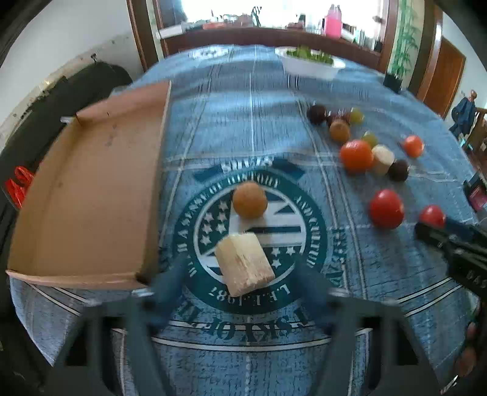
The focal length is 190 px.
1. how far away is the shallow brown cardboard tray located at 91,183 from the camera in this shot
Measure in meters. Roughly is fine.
0.17 meters or so.
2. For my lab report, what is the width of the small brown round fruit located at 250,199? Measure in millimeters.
25 millimeters, roughly.
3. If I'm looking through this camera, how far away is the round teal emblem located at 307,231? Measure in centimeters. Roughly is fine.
Maybe 14 centimeters.
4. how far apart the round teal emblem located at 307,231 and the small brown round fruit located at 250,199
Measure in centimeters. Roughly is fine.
Straight line: 5 centimeters.
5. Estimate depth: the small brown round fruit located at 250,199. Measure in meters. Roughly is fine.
Its depth is about 0.13 meters.
